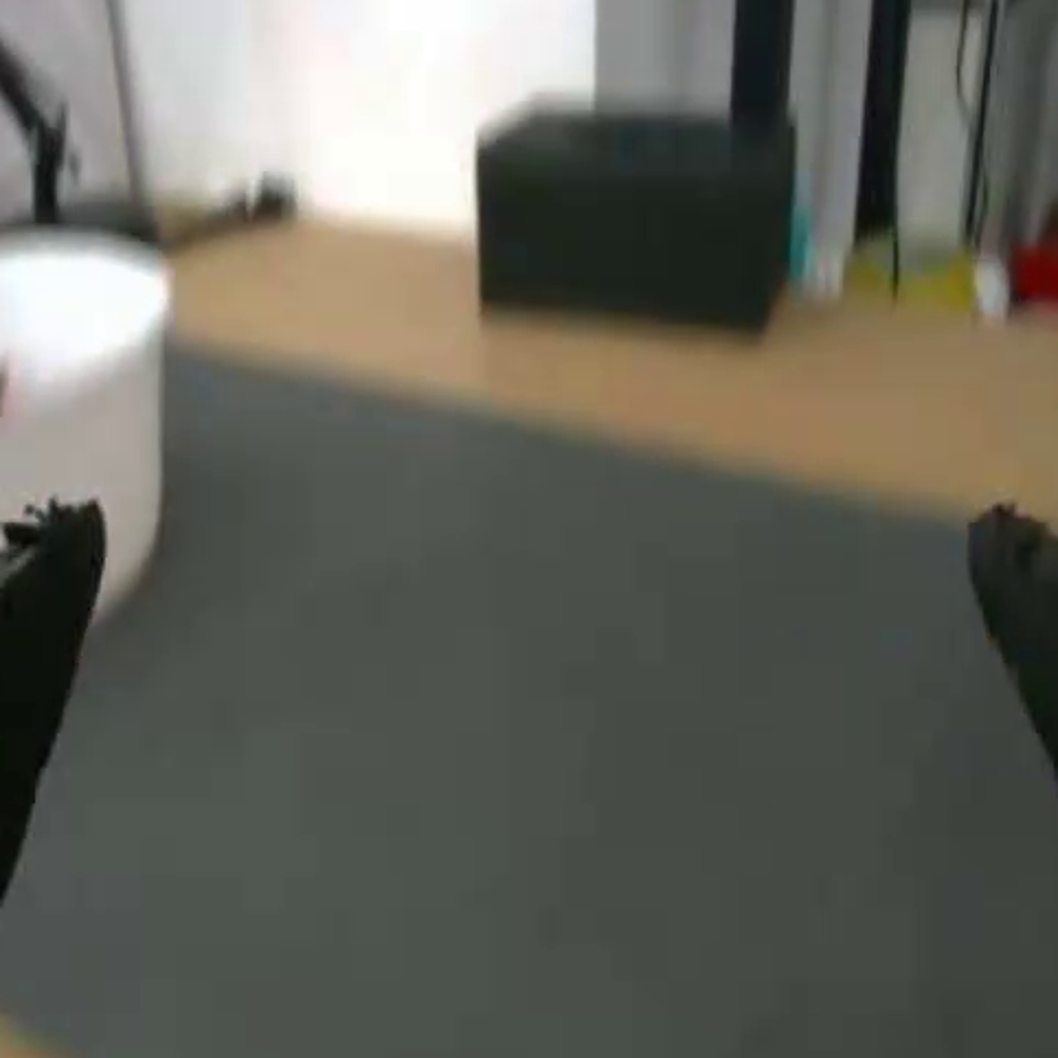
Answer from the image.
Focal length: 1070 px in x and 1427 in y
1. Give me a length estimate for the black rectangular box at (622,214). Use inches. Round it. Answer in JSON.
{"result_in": 8}
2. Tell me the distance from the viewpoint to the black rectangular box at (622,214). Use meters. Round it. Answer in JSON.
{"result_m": 0.72}
